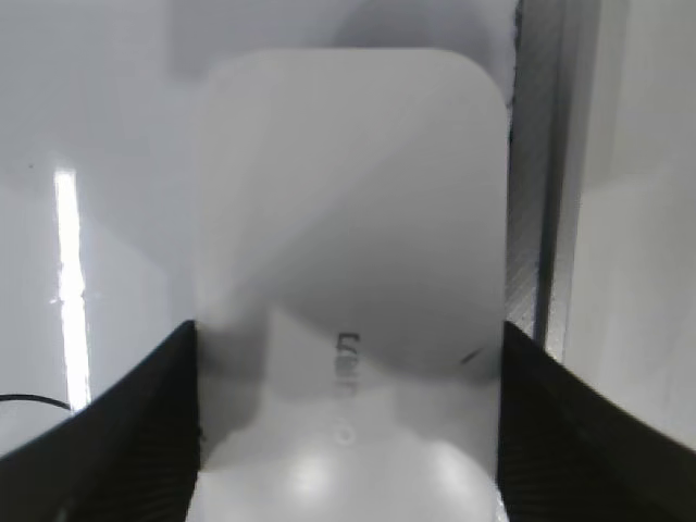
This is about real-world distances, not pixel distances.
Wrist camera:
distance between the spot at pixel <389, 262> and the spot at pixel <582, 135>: 6.7 cm
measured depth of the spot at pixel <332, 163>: 10.0 cm
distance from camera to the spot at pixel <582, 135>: 13.4 cm
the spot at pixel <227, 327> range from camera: 10.4 cm
